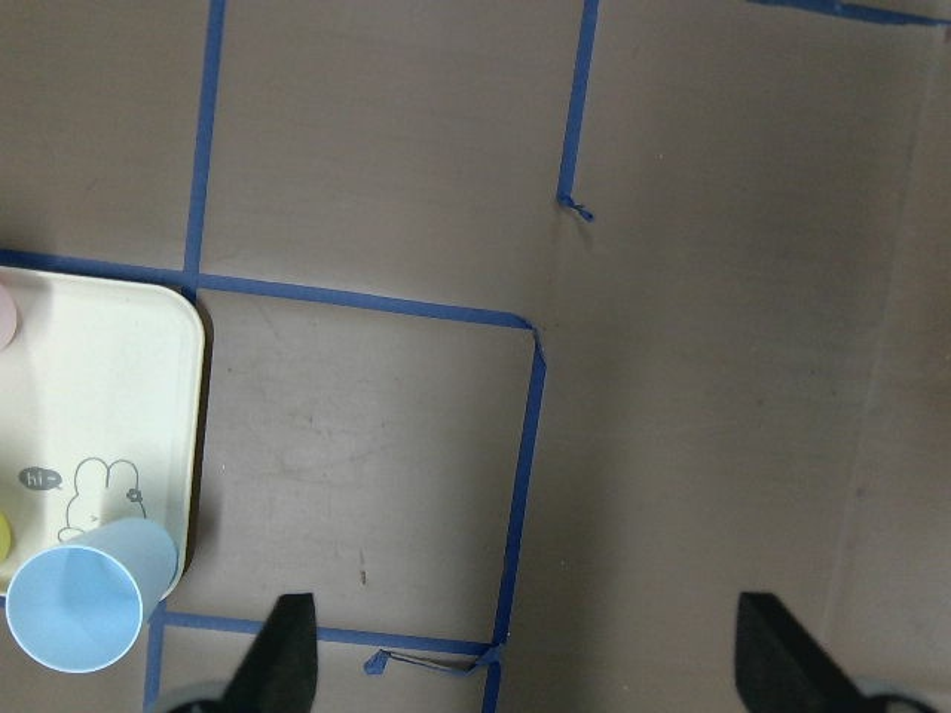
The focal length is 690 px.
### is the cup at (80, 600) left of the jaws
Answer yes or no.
yes

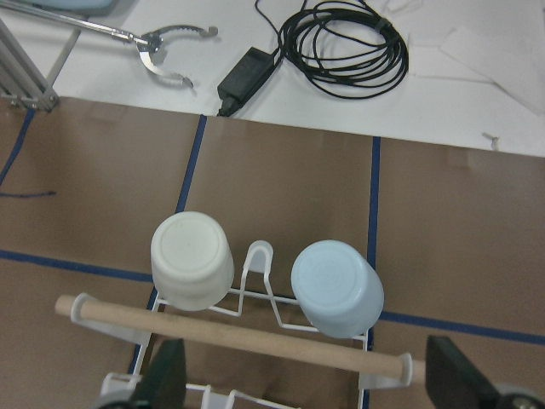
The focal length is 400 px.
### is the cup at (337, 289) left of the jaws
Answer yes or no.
no

